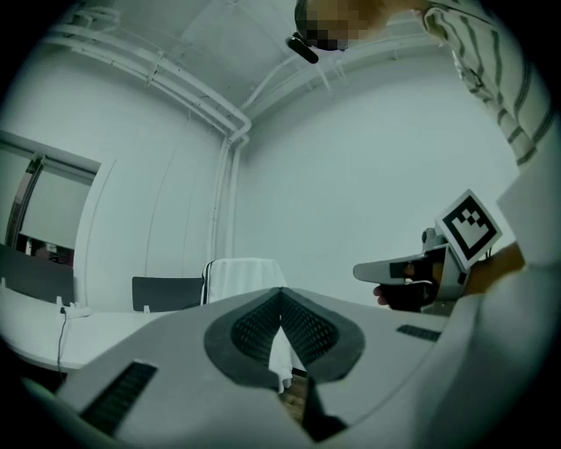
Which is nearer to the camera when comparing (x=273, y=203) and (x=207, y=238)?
(x=207, y=238)

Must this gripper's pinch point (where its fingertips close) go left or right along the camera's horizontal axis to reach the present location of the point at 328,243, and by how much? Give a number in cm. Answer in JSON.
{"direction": "right", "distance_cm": 36.4}

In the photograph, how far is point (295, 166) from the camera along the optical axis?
1.37m

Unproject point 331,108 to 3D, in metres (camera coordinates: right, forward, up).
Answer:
(0.614, 1.256, 1.403)

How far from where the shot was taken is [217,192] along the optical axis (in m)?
1.32

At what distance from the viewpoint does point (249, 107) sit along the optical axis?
1629 millimetres

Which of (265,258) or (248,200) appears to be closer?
(265,258)

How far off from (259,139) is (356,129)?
1.46 m

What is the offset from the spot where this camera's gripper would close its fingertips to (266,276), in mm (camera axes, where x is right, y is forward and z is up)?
(-66, 373, -151)

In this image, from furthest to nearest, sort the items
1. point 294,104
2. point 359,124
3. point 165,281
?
1. point 294,104
2. point 359,124
3. point 165,281

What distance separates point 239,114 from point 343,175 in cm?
141.1

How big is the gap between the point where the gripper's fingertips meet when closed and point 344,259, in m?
0.95

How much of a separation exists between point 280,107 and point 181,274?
8.811 feet

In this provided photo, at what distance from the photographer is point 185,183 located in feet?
3.62

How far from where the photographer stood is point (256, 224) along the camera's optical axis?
1.51m

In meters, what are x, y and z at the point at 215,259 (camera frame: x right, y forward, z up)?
(-0.643, 1.187, -0.350)

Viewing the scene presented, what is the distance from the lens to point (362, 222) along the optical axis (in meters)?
0.90

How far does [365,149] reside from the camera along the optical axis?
0.97 meters

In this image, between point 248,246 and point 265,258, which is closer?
point 265,258

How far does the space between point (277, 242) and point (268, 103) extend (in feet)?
6.74

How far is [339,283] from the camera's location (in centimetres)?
89.4

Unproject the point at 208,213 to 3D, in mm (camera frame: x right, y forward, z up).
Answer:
(-750, 1257, 100)

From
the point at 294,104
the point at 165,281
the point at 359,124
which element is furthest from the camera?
the point at 294,104

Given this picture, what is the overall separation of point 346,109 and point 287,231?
1542 millimetres

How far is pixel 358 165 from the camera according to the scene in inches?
38.98

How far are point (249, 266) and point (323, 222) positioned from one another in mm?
790

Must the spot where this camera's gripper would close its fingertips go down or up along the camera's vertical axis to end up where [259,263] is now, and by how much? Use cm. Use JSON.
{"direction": "down", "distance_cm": 10.0}
